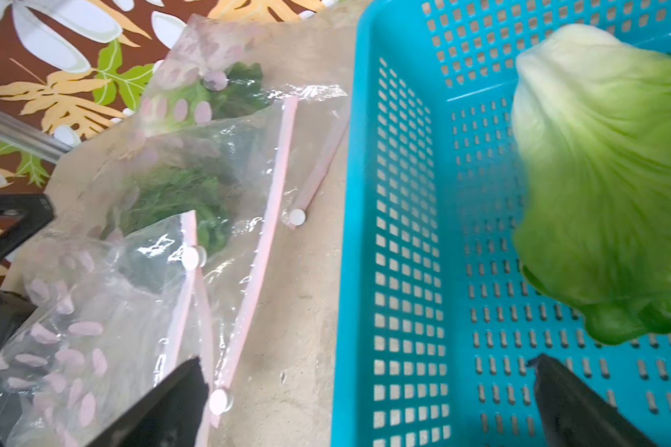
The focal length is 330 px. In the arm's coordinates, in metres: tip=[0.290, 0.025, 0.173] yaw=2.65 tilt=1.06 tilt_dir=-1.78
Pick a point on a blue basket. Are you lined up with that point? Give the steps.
Blue basket: at (356, 149)
Where the gripper would land if it went straight down: (477, 389)
Offset right in the image ≈ -0.036 m
Offset up in the image ≈ 0.122 m
Image right, in the arm's axes = (cos(yaw), sin(yaw)) = (cos(2.65), sin(2.65)) = (-0.882, 0.472)
Image up, in the arm's axes = (-sin(yaw), cos(yaw)) = (-0.472, -0.882)
Move = offset right × image right + offset up × image up = -0.036 × (-0.882, 0.472) + 0.122 × (-0.472, -0.882) = (-0.026, -0.125) m
New position = tip + move = (0.290, 0.025) + (-0.026, -0.125) = (0.264, -0.100) m
Distance to move = √((-0.026)² + (-0.125)²) = 0.128 m
Lined up (within 0.02 m)? 0.128 ≥ 0.02, so no
